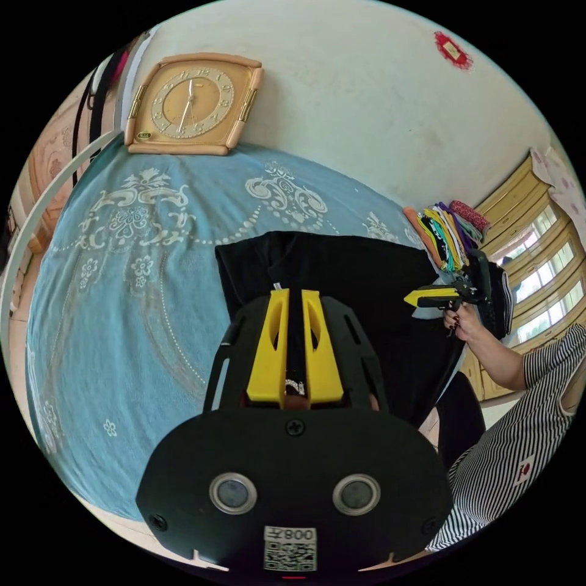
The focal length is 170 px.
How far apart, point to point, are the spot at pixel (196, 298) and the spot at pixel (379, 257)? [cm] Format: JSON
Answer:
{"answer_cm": 46.4}
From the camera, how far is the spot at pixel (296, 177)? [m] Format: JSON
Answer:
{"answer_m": 0.466}
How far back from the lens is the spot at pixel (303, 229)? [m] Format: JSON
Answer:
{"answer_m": 0.370}
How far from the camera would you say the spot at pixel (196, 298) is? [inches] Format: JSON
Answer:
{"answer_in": 8.5}
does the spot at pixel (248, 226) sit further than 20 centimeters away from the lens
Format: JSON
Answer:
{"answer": true}
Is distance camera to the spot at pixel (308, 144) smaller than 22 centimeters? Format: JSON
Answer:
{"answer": false}
